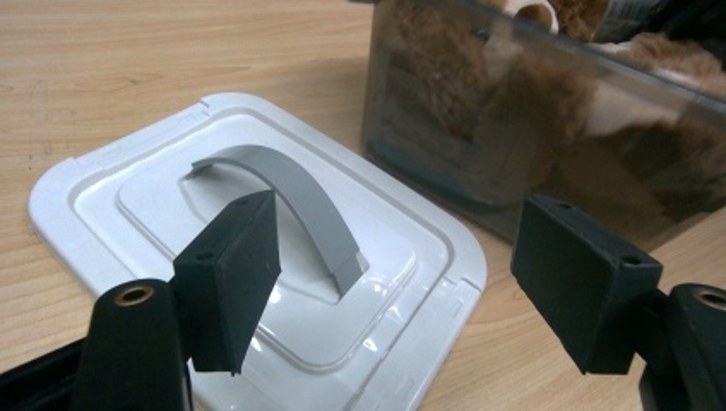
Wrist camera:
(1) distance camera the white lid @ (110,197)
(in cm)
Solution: Roughly 22.2 centimetres.
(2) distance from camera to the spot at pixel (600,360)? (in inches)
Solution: Roughly 2.9 inches.
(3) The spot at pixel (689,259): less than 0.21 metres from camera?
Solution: No.
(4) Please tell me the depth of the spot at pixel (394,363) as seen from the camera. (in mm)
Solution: Roughly 183 millimetres.
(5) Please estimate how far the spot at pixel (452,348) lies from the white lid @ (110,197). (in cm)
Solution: Roughly 21.8 centimetres.
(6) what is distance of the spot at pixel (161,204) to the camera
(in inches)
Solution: Roughly 8.9 inches.
